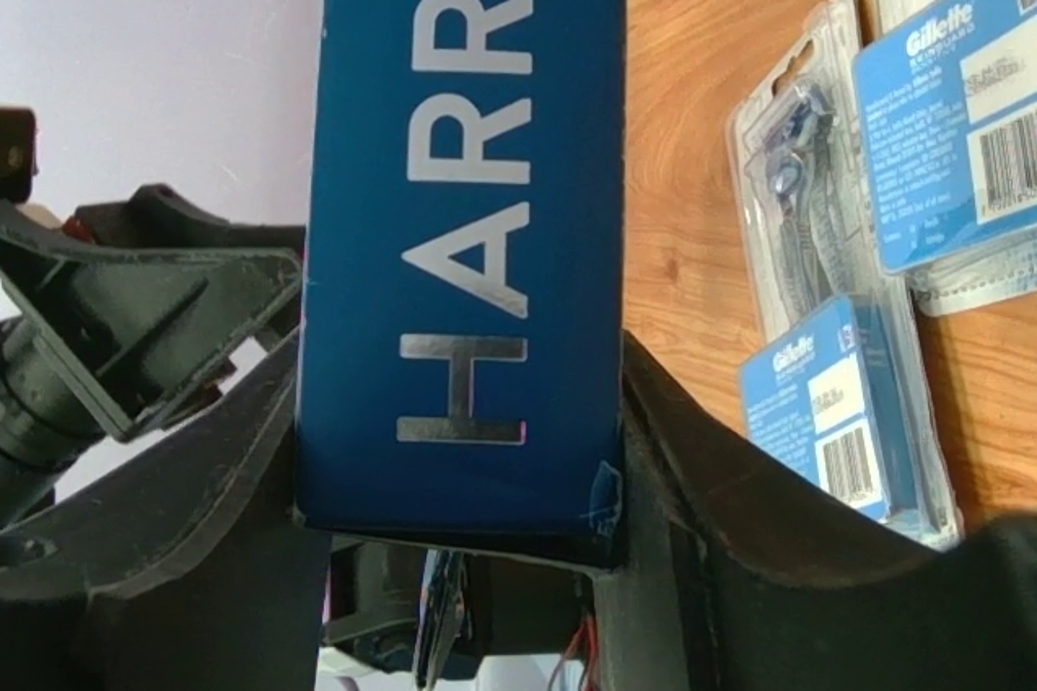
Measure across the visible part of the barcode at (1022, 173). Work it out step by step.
Actual size ~ 2.2 cm
Opposite edges: (1007, 121), (1031, 204)
Size in pixels = sqrt((1031 - 1007)**2 + (204 - 121)**2) = 86 px
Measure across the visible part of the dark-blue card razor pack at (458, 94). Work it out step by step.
Actual size ~ 3.1 cm
Opposite edges: (317, 93), (622, 97)
Size in pixels = sqrt((622 - 317)**2 + (97 - 93)**2) = 305 px
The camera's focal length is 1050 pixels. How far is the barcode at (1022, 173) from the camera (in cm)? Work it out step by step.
Depth = focal length * actual size / size in pixels = 1050 * 2.2 / 86 = 26.9 cm
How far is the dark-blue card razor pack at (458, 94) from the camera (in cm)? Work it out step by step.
Depth = focal length * actual size / size in pixels = 1050 * 3.1 / 305 = 10.7 cm
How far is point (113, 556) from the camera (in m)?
0.070
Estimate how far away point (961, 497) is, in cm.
30.1
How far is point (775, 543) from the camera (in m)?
0.073
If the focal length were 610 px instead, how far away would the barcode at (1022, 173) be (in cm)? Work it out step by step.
Depth = focal length * actual size / size in pixels = 610 * 2.2 / 86 = 15.6 cm
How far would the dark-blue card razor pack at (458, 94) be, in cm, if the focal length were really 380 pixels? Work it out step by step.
Depth = focal length * actual size / size in pixels = 380 * 3.1 / 305 = 3.9 cm
